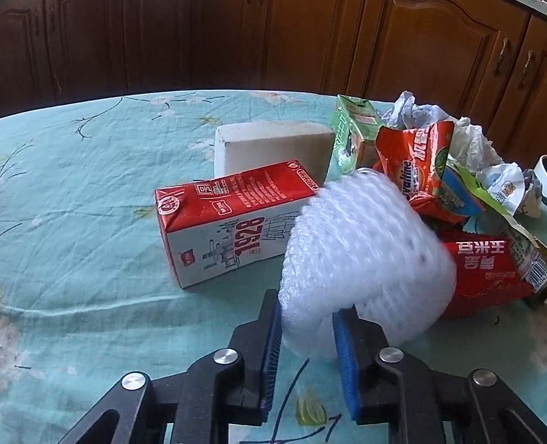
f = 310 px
I need to know: is the surface at <104, 167> nearer the camera than the surface at <236, 196> is?
A. Yes B. No
B.
Which is nearer in depth, the surface at <243, 357> or the surface at <529, 45>?
A. the surface at <529, 45> B. the surface at <243, 357>
B.
In three-dimensional space, how far apart are the surface at <104, 167> and the surface at <236, 196>?
A. 7.7 cm B. 16.1 cm C. 11.1 cm D. 5.3 cm
B.
